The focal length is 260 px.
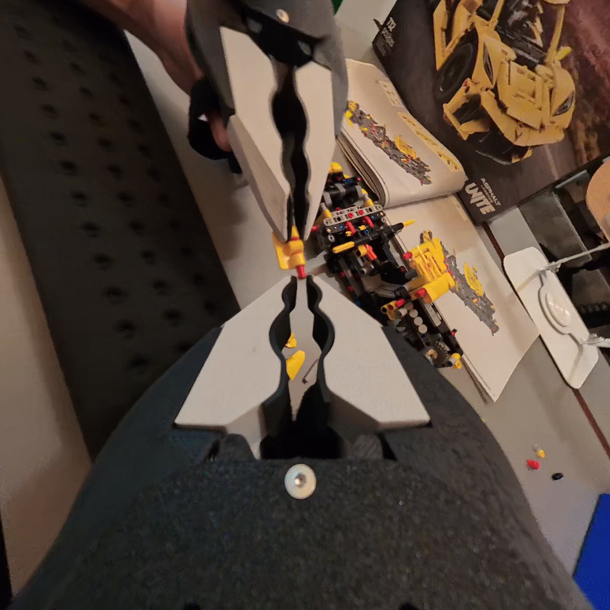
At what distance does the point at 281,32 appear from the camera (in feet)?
0.45

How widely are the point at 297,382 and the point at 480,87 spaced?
47.6 cm

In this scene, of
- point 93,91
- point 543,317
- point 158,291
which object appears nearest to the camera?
point 158,291

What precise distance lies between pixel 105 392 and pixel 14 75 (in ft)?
0.67

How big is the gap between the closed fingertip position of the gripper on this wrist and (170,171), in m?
0.14

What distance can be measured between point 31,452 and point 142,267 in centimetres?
10.9

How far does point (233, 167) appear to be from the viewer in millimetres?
166

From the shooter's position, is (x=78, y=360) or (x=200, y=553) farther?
(x=78, y=360)

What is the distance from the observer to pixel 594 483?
13.07 inches

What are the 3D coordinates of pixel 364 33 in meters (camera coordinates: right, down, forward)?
(0.108, -0.492, 0.465)

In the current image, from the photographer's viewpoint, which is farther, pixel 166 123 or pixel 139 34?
pixel 166 123

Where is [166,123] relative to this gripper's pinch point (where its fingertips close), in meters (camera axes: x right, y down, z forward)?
(-0.121, -0.145, 0.073)

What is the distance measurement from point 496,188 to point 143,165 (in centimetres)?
45.5

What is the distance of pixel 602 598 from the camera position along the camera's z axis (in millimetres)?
235

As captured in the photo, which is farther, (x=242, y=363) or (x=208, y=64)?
(x=208, y=64)

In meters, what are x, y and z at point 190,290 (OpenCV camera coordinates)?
(-0.076, -0.010, 0.169)

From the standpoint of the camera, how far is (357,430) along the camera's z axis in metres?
0.07

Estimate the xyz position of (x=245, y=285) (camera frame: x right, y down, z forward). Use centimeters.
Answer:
(-4.9, -1.6, 21.1)

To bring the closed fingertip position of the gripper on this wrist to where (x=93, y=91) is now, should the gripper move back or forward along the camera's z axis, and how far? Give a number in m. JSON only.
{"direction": "forward", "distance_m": 0.028}

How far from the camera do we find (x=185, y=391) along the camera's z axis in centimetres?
7.2

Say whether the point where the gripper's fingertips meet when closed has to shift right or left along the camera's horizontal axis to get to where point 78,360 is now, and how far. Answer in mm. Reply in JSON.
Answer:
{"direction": "left", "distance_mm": 114}

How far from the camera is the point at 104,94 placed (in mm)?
184

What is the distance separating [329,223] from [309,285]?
0.437 ft

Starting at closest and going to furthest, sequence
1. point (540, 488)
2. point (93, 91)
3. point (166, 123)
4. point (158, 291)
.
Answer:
point (158, 291)
point (93, 91)
point (166, 123)
point (540, 488)

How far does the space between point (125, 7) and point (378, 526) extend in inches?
11.96

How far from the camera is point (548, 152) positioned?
0.33 metres

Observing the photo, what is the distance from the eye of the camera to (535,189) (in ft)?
1.15
